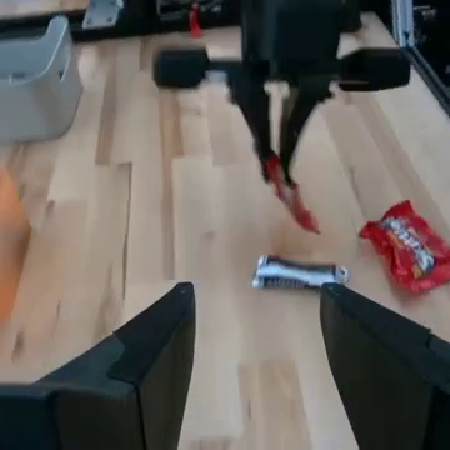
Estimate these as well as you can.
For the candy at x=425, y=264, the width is 7.0 cm.
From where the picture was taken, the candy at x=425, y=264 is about 33.1 cm away.
